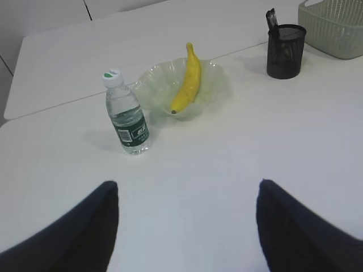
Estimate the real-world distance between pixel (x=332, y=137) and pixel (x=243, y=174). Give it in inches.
It's about 7.3 in.
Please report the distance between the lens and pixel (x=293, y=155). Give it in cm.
49.9 cm from the camera.
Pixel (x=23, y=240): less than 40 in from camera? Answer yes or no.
yes
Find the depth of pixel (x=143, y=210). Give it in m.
Somewhere near 0.459 m.
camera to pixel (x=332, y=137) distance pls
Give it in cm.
It's 51.8 cm away.
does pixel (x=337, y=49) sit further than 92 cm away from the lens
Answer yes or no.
no
